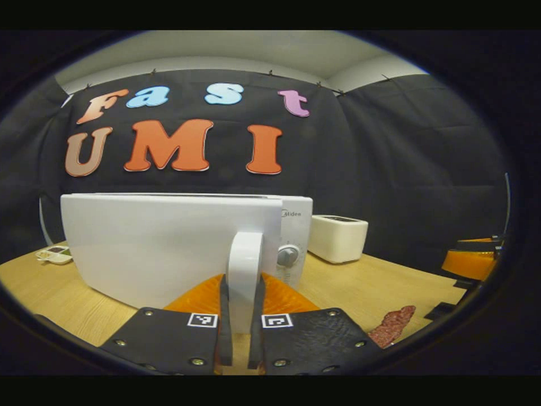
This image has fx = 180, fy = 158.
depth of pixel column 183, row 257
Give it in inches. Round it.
Somewhere near 6 inches.
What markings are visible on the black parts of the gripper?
Each of the two black parts bears a square black-and-white fiducial marker.
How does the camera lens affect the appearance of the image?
The wide-angle lens curves the scene and leaves dark, rounded borders around it.
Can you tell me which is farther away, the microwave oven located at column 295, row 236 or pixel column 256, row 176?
My answer is pixel column 256, row 176.
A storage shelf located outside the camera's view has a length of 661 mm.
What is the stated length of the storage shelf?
It is 661 mm.
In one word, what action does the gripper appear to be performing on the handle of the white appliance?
Pulling
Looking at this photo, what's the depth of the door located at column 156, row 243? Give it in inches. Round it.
That's 6 inches.
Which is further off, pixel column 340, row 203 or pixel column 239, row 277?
It would be pixel column 340, row 203.
